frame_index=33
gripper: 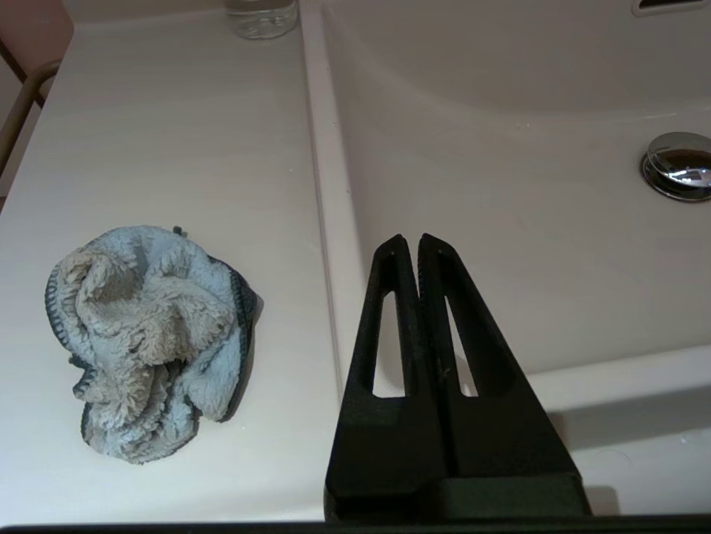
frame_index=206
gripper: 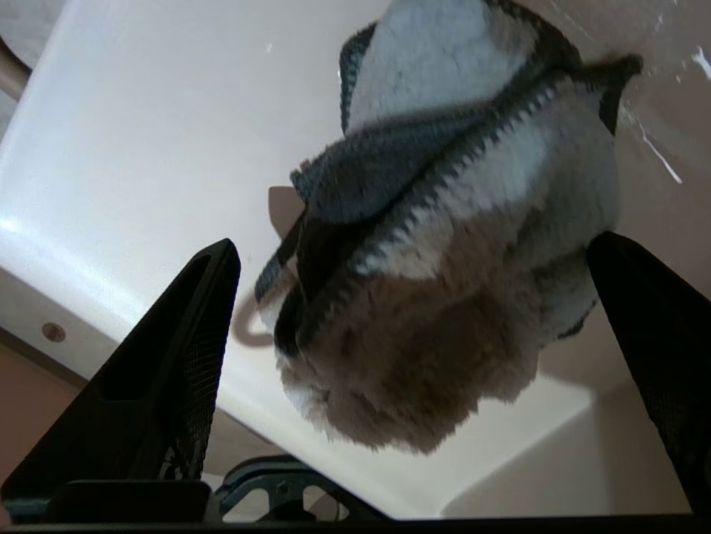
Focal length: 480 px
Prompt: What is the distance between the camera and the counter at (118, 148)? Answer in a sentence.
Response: The image puts the counter at (118, 148) at a depth of 0.154 meters.

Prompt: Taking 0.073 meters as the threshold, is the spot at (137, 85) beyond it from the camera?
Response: yes

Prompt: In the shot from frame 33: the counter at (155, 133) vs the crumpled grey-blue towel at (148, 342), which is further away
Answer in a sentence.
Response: Between the crumpled grey-blue towel at (148, 342) and the counter at (155, 133), the one that lies farther from the camera is the counter.

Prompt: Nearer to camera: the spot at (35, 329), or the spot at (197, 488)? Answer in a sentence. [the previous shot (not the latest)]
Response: The nearer to the camera, of the spot at (35, 329) and the spot at (197, 488), is the spot at (197, 488).

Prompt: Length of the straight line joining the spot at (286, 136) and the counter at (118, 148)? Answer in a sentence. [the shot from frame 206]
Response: A straight line from the spot at (286, 136) to the counter at (118, 148) would be 0.054 meters long.

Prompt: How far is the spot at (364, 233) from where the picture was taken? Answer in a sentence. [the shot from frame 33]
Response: The image puts the spot at (364, 233) at a depth of 0.254 meters.

